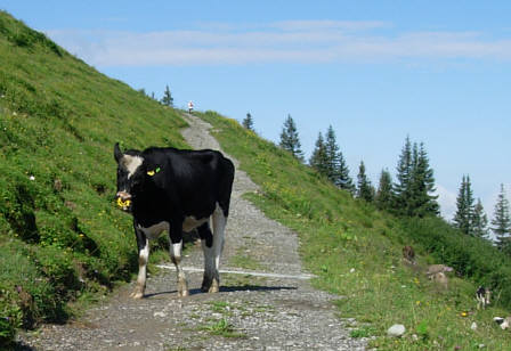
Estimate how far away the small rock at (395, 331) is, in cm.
971.9
